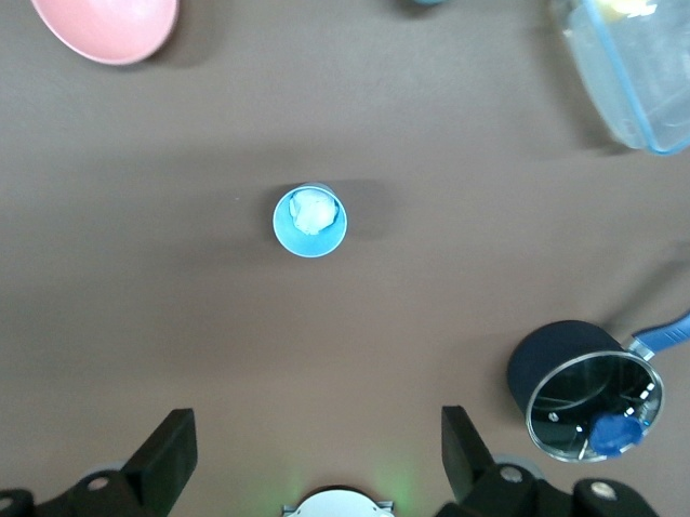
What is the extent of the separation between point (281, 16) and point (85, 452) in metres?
0.684

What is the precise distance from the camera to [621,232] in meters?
0.524

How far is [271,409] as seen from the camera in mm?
619

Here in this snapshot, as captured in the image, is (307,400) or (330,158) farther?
(307,400)

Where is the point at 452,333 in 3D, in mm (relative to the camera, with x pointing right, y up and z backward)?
(148, -104, -575)

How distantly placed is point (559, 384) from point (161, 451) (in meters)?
0.584

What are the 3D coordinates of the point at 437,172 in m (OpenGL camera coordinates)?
(0.110, 0.102, -0.498)

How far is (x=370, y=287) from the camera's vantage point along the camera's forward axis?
550mm

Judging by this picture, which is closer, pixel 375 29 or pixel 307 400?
pixel 375 29

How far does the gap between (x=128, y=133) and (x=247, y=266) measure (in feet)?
0.678

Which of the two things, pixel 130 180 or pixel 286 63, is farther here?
pixel 130 180

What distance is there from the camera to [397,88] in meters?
0.465

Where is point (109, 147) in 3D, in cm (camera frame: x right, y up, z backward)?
(-27.4, 12.9, -48.6)

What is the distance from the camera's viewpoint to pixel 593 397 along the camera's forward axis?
580 millimetres

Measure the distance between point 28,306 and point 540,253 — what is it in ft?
2.227

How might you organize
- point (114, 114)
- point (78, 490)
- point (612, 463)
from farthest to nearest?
point (612, 463) > point (114, 114) > point (78, 490)

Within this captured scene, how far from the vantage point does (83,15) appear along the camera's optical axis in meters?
0.418

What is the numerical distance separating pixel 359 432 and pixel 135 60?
0.561m

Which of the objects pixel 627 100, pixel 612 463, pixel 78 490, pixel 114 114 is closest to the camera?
pixel 78 490

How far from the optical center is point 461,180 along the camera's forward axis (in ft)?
1.644

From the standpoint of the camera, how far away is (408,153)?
490mm

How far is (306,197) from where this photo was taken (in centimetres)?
49.0

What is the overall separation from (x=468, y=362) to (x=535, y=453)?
214mm
